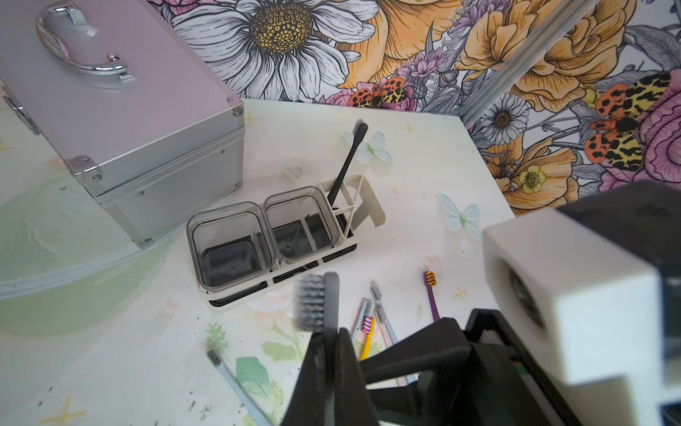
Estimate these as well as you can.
### How far from the camera would you say point (x=511, y=228) is? Use cm. Format: JSON
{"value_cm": 8.0}

### depth of point (x=376, y=280)
Use cm. Format: JSON
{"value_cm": 41.0}

### For the log: distance between point (x=376, y=280) and point (x=592, y=108)? Use cm. Format: JSON
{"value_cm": 55.8}

### Work out how far point (x=468, y=180) is from the camera's viewpoint. Use cm. Format: JSON
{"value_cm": 61.3}

### From the camera, how far is point (x=592, y=108)? Use cm. Format: JSON
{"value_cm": 52.0}

### How far away from the viewer does point (x=117, y=348) sit? Use cm. Format: JSON
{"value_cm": 26.5}

### depth of point (x=417, y=350)
Use cm. Format: JSON
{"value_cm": 12.4}

### Tell me how far into the scene point (x=442, y=167) sits, measured from the camera. Use cm. Format: JSON
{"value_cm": 59.8}

